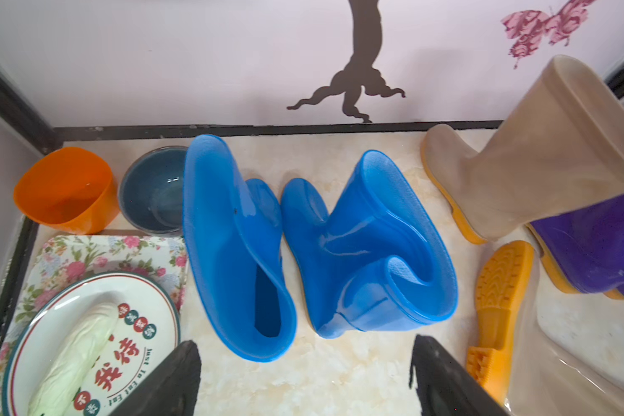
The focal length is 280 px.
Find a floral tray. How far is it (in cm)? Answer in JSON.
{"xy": [71, 258], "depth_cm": 41.7}
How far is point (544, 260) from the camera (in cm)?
51.8
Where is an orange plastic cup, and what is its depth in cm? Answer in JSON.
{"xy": [66, 192], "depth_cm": 43.8}
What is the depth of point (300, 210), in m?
0.444
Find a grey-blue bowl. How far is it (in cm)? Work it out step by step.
Pixel: (150, 192)
Edges: (148, 233), (154, 149)
Span in pixels = sqrt((154 - 148)**2 + (233 - 149)**2) = 84 px
Actual span ~ 12.3 cm
Distance from the camera = focal length * actual span / span in pixels = 280 * 12.3 / 84 = 41.0 cm
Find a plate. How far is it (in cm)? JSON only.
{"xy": [144, 338], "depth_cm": 38.2}
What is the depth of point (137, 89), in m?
0.485
